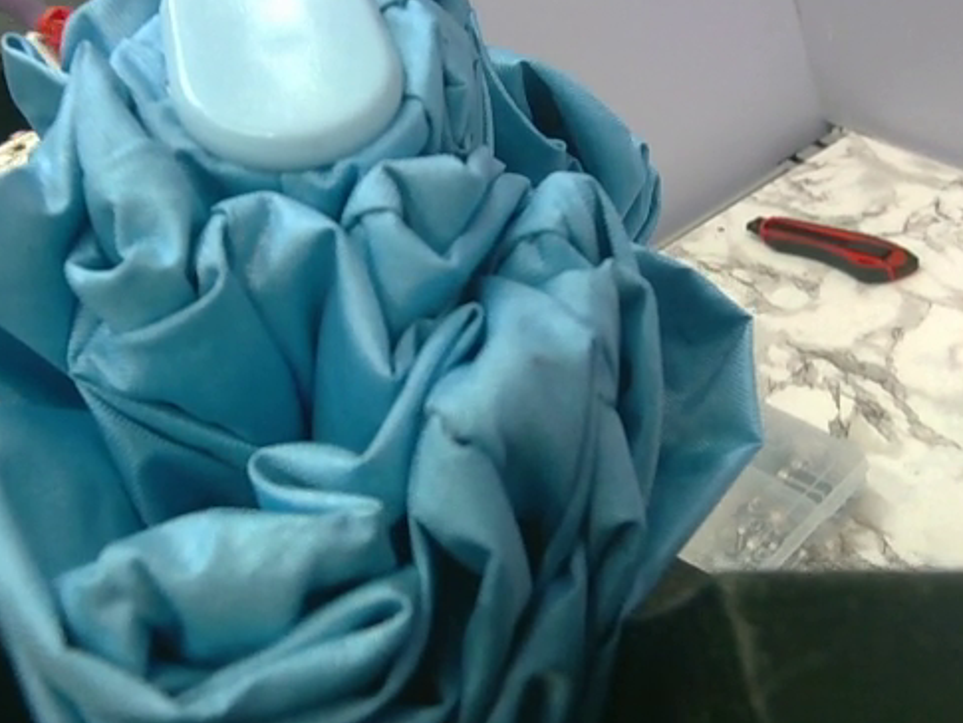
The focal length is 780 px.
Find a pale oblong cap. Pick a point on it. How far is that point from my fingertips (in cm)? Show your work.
Where the fingertips would meet: pixel (392, 431), depth ≈ 14.9 cm
Pale oblong cap: pixel (280, 46), depth ≈ 8.1 cm
Forward = object depth − fingertip depth = 8.1 − 14.9 = -6.8 cm
Right of the fingertips ≈ -0.9 cm
Down from the fingertips ≈ -4.9 cm
Straight-line distance = √(forward² + right² + down²) = √((-6.8)² + (-0.9)² + (-4.9)²) = 8.4 cm
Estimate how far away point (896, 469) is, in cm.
52.7
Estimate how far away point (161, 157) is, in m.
0.076
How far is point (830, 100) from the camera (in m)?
0.819
